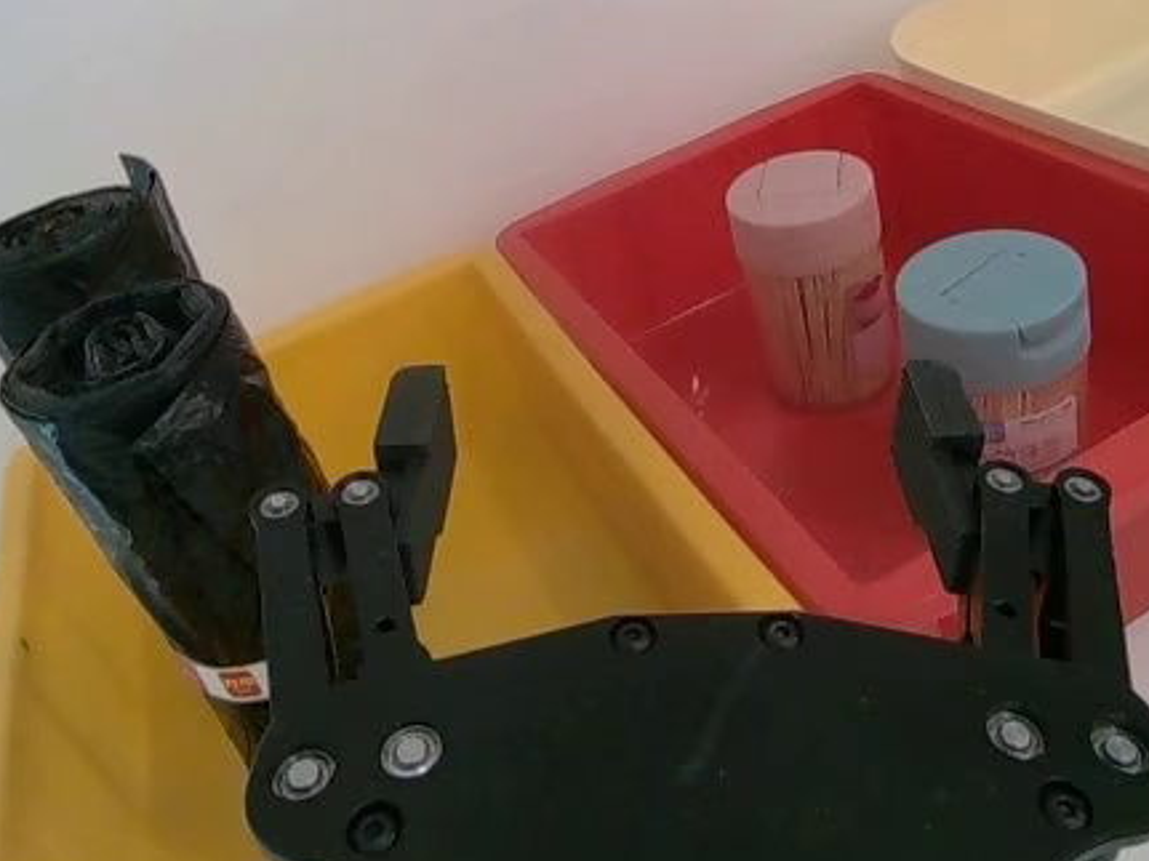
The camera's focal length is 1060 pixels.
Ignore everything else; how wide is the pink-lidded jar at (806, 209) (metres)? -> 0.045
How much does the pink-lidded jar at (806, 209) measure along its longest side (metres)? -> 0.090
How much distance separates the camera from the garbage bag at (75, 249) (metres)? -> 0.237
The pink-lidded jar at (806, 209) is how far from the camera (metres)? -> 0.341
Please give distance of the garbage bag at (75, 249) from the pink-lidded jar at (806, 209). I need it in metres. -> 0.208
